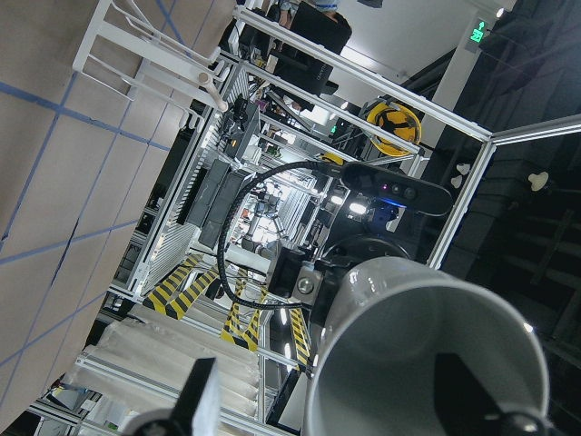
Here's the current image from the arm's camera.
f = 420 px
Estimate depth: the spot at pixel column 88, row 258. Round it.
I'd estimate 100 cm.
please estimate depth for the spot at pixel column 398, row 282
Round it.
Looks like 15 cm.
If you measured straight from the spot at pixel column 445, row 343 to the spot at pixel column 24, row 15 with a ruler, what would you get? Round it.
51 cm or so.
Which is nearer to the camera, would you say: the spot at pixel column 283, row 278 or the spot at pixel column 212, row 29?
It looks like the spot at pixel column 283, row 278 is nearer.
